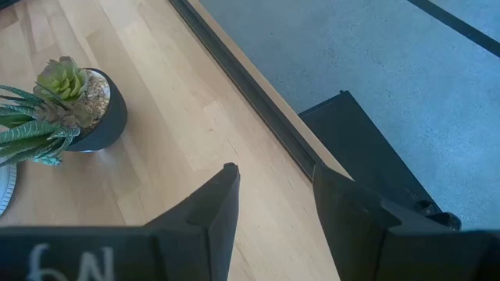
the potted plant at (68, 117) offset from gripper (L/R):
18.9 cm left
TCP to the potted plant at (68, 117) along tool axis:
14.3 cm
